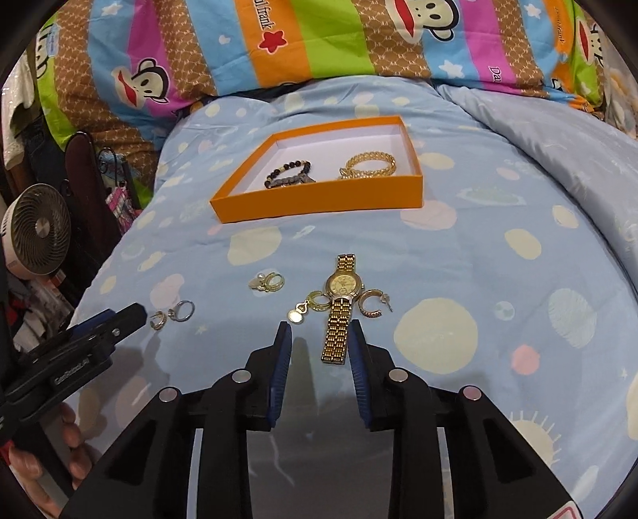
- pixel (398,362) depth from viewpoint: 12 centimeters
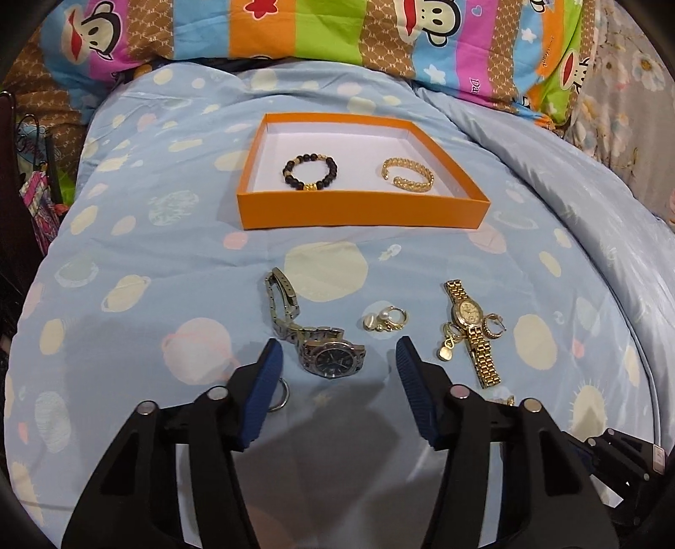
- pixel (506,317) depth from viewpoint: 16 centimeters
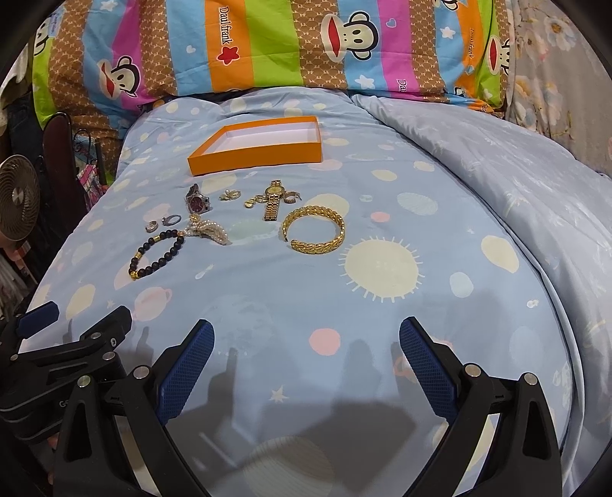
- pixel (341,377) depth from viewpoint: 13 centimeters
